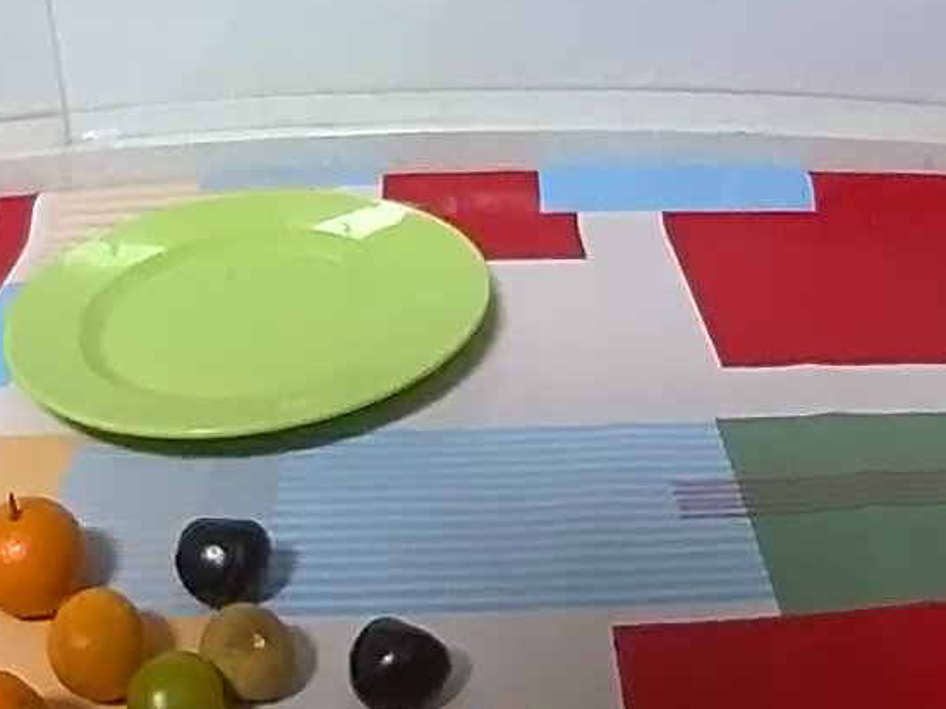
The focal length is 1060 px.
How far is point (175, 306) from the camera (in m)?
0.484
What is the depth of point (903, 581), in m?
0.333
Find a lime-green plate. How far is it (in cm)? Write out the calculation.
Pixel: (266, 309)
Edge pixels: (6, 347), (488, 282)
Size in pixels = √((488 − 6)² + (347 − 282)²) = 486 px
Physical size ≈ 21.6 cm
Depth = focal length × physical size ÷ size in pixels = 1060 × 21.6 ÷ 486 = 47.1 cm
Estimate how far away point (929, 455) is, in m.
0.387
